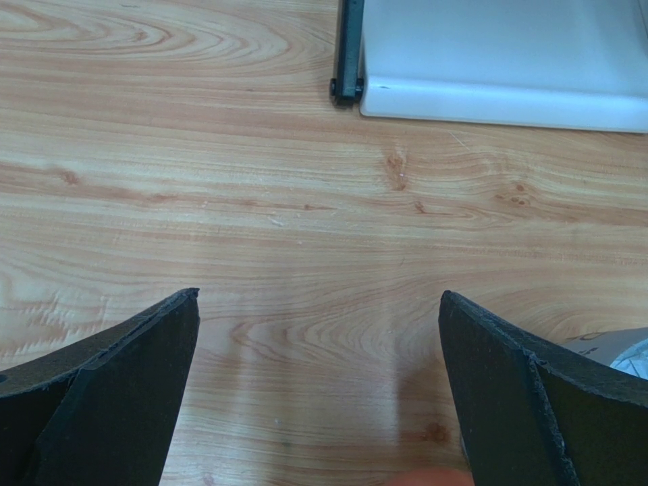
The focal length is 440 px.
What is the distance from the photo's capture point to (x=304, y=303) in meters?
0.27

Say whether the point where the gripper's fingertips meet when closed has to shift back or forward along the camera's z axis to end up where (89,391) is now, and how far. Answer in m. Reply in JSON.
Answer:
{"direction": "back", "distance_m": 0.074}

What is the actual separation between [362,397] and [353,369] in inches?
0.65

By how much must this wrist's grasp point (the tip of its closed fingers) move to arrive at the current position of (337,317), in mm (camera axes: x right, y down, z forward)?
(10, 25, 119)

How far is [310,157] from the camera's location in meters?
0.30

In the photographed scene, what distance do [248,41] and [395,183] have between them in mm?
149

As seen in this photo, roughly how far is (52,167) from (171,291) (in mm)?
111

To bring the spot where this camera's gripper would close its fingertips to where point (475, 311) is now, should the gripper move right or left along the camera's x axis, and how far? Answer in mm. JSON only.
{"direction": "right", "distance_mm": 44}

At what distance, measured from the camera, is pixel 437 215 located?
0.30 meters

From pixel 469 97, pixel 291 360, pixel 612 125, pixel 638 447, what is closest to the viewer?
pixel 638 447

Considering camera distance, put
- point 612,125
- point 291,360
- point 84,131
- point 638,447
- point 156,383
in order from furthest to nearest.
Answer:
point 612,125
point 84,131
point 291,360
point 156,383
point 638,447

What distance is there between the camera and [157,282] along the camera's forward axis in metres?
0.26

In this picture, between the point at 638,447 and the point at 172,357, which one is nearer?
the point at 638,447

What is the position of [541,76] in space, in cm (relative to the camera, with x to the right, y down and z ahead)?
(15.4, -11.8, 31.2)

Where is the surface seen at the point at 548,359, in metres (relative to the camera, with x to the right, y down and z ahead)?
(0.046, 0.024, 0.090)

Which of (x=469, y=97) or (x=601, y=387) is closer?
(x=601, y=387)

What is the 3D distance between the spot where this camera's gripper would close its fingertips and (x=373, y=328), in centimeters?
12.9

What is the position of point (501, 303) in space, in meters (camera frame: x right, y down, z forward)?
(0.116, 0.040, 0.286)

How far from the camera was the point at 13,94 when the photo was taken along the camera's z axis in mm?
281

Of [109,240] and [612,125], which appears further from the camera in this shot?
[612,125]

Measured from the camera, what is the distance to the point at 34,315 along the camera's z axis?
24.4 centimetres

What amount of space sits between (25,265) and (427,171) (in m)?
0.26

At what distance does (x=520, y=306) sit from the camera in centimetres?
28.8

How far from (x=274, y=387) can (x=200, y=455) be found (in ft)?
0.17

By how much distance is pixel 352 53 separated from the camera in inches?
11.39

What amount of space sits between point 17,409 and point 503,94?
0.32m

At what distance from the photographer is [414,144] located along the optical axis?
312 mm
